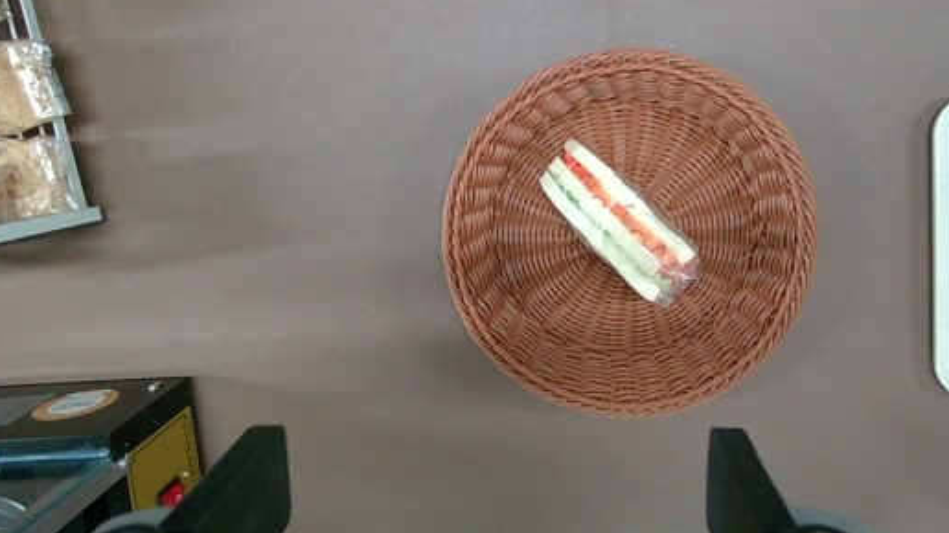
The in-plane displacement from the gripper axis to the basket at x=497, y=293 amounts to 35 mm left and 89 mm down.
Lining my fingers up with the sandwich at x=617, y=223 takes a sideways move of 58 mm right.
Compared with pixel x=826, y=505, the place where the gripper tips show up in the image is higher.
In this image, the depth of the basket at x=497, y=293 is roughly 598 mm.
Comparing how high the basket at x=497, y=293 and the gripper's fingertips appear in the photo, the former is higher.
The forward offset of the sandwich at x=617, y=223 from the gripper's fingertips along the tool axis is 354 mm.
